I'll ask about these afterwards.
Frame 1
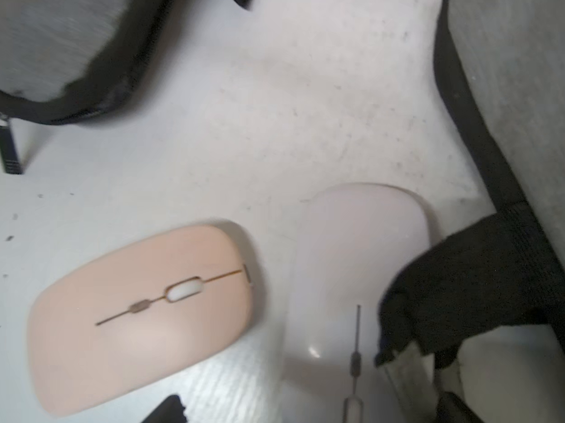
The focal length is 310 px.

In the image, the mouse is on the left.
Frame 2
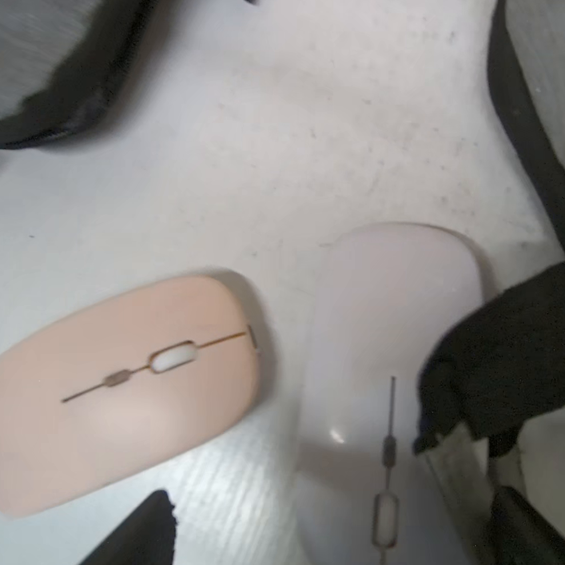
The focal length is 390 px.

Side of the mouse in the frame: left.
